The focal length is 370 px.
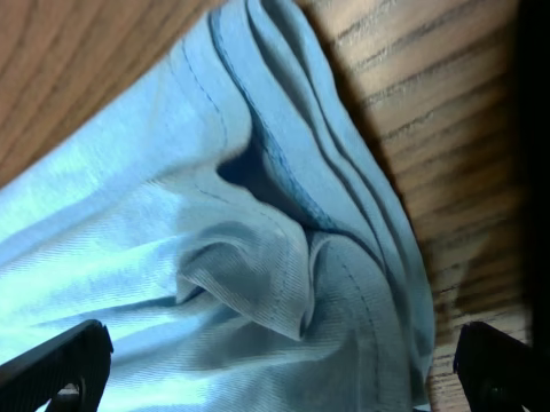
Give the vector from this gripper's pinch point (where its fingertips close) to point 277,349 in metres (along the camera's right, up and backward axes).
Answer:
(-0.001, -0.014, -0.031)

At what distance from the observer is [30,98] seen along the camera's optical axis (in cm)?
13.1

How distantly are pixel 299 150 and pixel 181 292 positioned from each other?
7.2 centimetres

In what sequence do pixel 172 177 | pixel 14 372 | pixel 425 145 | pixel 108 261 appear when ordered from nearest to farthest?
pixel 14 372
pixel 425 145
pixel 172 177
pixel 108 261

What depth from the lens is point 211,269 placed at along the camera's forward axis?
12.2cm

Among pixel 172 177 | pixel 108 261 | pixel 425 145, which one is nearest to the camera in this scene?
pixel 425 145

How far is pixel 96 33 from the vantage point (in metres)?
0.110

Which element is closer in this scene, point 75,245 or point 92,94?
point 92,94

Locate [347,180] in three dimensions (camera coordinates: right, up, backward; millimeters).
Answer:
(19, 7, -96)

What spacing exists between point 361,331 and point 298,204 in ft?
0.144

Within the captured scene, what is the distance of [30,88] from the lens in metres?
0.130

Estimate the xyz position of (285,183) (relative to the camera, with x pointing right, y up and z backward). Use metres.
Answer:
(0.003, 0.006, -0.103)

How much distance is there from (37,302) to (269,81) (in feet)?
0.493

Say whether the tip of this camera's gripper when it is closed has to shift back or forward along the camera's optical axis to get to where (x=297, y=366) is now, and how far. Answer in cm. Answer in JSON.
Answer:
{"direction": "forward", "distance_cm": 3.1}

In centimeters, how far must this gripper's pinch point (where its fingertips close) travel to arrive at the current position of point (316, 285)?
2.2

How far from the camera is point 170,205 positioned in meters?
0.120

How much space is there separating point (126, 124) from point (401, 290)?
97 millimetres

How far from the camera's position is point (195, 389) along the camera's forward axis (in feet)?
0.481

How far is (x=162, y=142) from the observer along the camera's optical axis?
0.114m

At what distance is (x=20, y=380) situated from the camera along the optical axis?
0.213 ft

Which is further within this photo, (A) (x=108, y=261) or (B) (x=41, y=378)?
(A) (x=108, y=261)

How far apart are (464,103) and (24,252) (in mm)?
176

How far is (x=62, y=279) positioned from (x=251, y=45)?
128mm

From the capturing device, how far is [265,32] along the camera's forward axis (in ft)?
0.289

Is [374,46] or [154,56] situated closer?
[374,46]

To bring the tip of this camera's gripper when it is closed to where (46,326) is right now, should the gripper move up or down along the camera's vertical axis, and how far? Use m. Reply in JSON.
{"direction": "down", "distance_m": 0.022}

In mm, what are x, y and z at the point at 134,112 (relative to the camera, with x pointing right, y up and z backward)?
(-43, 29, -114)
